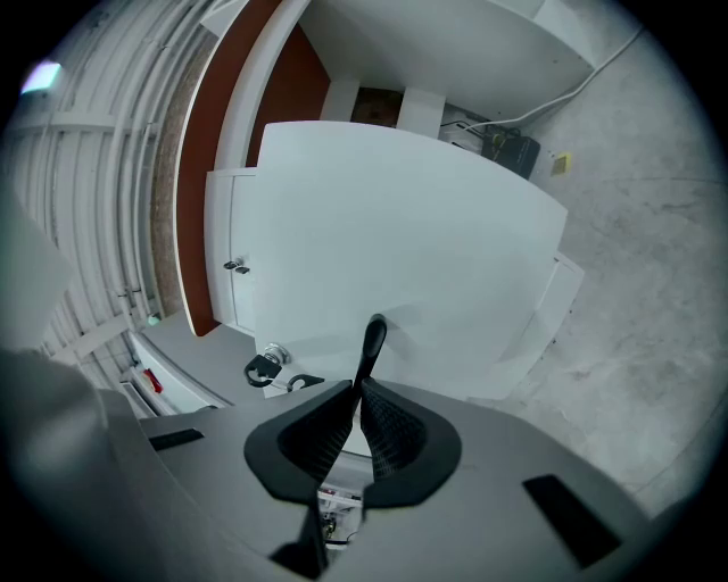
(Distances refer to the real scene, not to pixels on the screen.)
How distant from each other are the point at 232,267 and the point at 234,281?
0.048 metres

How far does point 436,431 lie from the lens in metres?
0.050

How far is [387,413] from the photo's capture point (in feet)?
0.249

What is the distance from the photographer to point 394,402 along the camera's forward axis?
73 mm

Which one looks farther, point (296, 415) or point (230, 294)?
point (230, 294)

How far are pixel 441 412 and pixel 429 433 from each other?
0.055ft

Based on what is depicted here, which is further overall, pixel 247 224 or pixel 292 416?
pixel 247 224

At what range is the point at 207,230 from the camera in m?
0.246

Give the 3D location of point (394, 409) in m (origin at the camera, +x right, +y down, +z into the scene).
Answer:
(0.015, 0.055, 0.072)

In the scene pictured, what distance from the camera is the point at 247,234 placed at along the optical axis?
241mm

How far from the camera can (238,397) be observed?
475 millimetres

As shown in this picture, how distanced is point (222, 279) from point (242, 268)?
97mm

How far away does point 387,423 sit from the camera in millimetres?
75

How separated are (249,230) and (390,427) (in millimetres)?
306

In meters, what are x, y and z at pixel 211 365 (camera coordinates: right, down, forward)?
(-0.619, 0.295, 0.536)

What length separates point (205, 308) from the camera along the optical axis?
293 mm

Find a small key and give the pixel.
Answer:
(264,365)

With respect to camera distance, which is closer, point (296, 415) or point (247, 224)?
point (296, 415)
